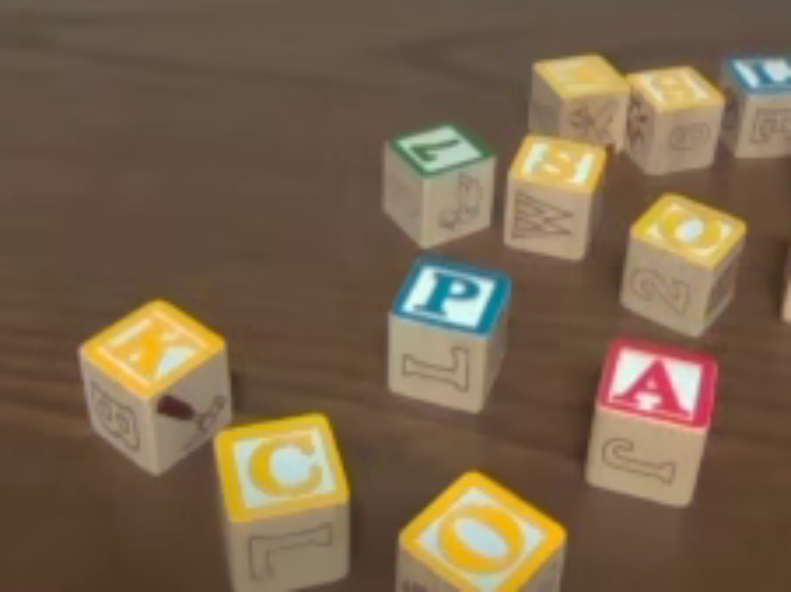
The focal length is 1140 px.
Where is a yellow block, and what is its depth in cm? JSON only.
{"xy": [155, 345], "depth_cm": 31.7}
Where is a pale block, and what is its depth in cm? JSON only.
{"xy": [288, 492], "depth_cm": 27.4}
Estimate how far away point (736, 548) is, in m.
0.300
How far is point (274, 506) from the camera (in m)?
0.270
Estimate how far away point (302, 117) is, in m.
0.484
